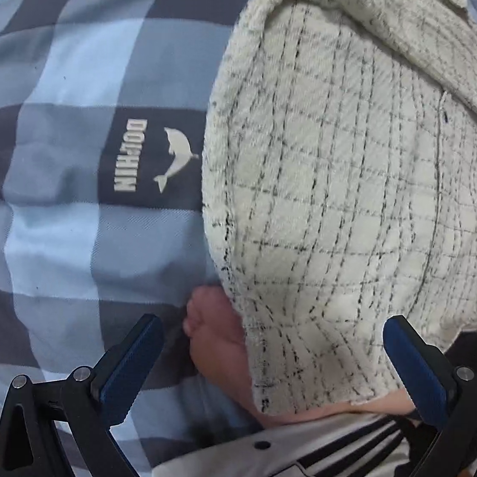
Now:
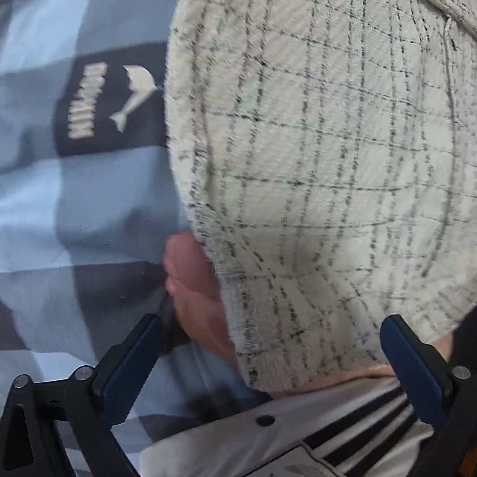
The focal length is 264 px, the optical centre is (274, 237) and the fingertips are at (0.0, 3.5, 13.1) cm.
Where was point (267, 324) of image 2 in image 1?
[278, 363]
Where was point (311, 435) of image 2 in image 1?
[303, 456]
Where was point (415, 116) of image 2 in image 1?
[405, 188]
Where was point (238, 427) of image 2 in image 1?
[239, 450]
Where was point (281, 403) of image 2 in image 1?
[275, 431]
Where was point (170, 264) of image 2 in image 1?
[193, 308]
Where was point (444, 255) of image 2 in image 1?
[421, 308]
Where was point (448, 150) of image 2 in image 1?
[431, 218]
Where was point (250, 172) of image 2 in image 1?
[266, 239]
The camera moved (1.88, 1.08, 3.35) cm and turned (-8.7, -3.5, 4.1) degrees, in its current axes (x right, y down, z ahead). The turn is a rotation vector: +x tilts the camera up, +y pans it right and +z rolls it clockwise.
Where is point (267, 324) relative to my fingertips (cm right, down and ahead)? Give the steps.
Match in image 1: (278, 363)
Lens distortion: large, but it has little effect on this depth
Corrected for the turn = (278, 363) rotated by (8.7, 3.5, -4.1) degrees = (301, 316)
Parallax in x = 301 - 267 = 34 px
Pixels from centre = 301 - 274 = 27 px
Depth = (focal length × move right - pixels from centre × move ahead) / parallax = (264 × 1.88 - 27 × 3.35) / 34 = (496.32 - 90.45) / 34 = 405.87 / 34 = 11.9 cm
Right of the camera ≈ -0.3 cm
Down from the camera ≈ 4.1 cm
From the fingertips = (right, down, depth) - fingertips = (-0.3, 4.1, 11.9) - (0.0, 3.5, 13.1) = (-0.3, 0.6, -1.2) cm
Between the fingers? yes
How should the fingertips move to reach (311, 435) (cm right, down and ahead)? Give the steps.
Match in image 1: (303, 456)
Lens distortion: too large to triangulate
Depth by eye ≈ 13.8 cm
Right of the camera ≈ 2.5 cm
Down from the camera ≈ 13.1 cm
From the fingertips = (right, down, depth) - fingertips = (2.5, 13.1, 13.8) - (0.0, 3.5, 13.1) = (2.5, 9.6, 0.7) cm
Between the fingers? no
